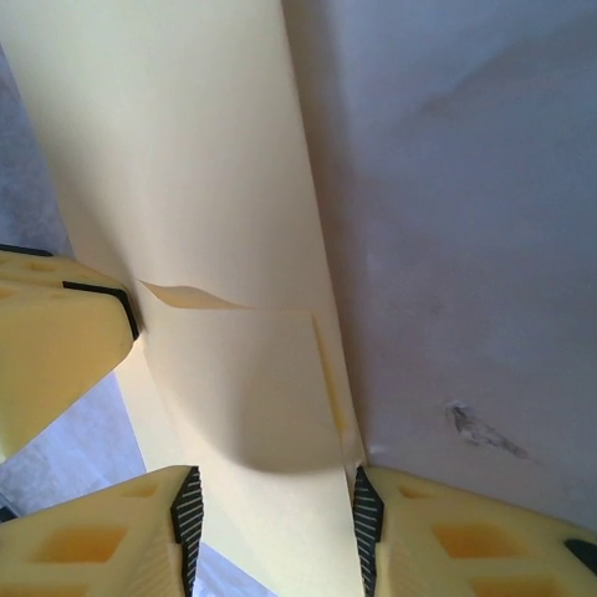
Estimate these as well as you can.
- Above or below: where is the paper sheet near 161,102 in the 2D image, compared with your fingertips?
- above
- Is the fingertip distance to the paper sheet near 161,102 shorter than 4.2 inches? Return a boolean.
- true
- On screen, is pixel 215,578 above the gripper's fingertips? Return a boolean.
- false
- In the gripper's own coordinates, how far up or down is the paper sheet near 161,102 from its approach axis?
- up by 2.6 inches
